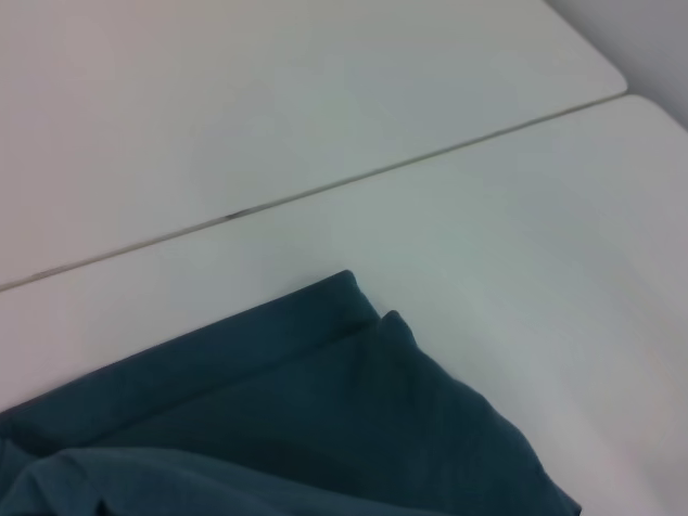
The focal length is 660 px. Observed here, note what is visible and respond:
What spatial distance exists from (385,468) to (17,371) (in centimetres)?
17.4

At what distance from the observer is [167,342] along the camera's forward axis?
32.2cm

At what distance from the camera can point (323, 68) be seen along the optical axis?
1.630ft

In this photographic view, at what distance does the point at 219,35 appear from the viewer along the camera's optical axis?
47.9 centimetres

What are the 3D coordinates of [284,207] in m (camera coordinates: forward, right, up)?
(0.401, -0.036, 0.031)

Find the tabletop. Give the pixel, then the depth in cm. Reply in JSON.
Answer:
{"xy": [323, 194], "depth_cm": 41.8}

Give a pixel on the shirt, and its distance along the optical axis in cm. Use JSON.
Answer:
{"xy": [355, 297], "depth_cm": 37.3}

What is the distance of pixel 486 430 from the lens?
1.145 ft

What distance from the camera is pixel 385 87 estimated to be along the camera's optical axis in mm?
509

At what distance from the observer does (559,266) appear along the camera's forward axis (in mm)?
451

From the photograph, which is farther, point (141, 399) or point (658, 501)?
point (658, 501)

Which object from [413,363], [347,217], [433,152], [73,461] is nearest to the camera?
[73,461]

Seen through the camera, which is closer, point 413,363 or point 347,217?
point 413,363

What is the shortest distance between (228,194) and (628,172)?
0.340m

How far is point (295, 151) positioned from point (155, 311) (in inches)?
6.09

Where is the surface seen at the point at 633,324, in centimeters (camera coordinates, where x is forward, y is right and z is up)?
(43.9, 18.9, -4.4)

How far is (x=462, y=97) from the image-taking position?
535 mm

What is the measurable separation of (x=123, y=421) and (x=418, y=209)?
0.232m

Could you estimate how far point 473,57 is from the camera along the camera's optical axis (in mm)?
576
